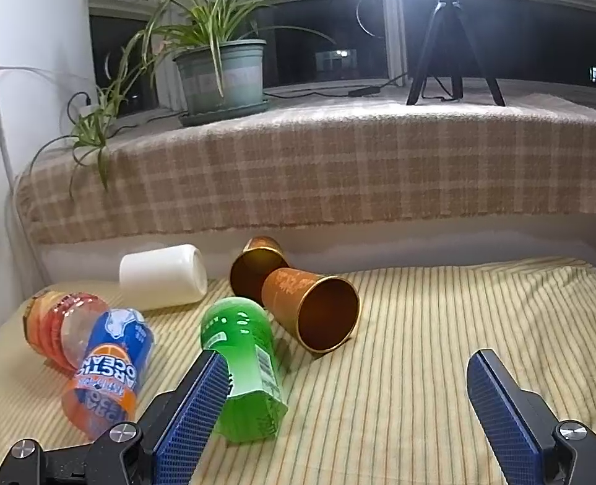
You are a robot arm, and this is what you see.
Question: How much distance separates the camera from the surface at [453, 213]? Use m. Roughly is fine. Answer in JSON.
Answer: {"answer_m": 0.43}

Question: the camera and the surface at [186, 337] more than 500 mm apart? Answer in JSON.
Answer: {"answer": false}

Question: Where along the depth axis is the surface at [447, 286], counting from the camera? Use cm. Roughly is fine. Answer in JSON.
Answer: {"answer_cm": 40}

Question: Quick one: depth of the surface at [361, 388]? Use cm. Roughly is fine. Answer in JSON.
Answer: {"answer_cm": 30}

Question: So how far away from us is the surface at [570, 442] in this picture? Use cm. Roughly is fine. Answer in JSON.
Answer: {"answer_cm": 6}

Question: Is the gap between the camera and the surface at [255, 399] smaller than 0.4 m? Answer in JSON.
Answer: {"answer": true}

